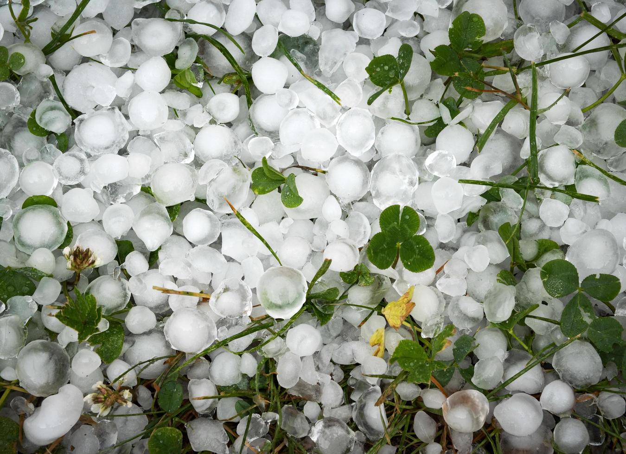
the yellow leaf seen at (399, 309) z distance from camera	29cm
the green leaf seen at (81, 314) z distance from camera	28cm
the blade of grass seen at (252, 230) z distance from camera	29cm
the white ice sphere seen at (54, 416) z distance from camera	28cm
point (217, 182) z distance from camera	29cm
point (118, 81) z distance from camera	30cm
